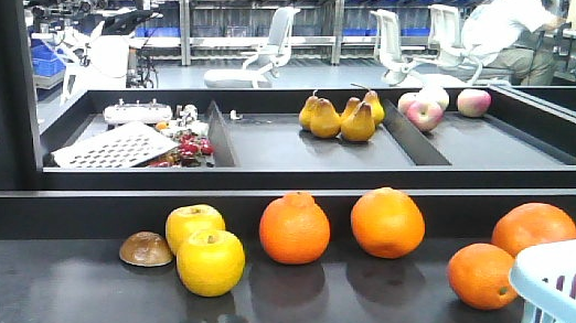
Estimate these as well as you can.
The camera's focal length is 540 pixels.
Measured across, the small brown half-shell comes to 67 millimeters.
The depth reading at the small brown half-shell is 716 millimeters.
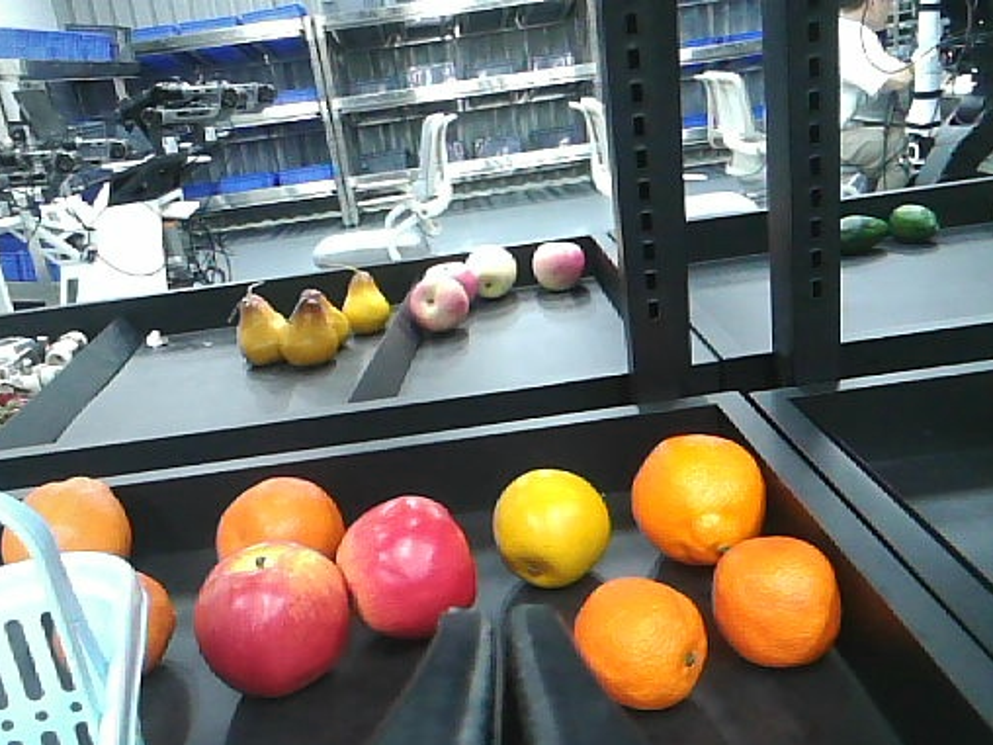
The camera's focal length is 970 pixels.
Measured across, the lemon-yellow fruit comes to 80 millimeters.
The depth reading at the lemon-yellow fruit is 643 millimeters.
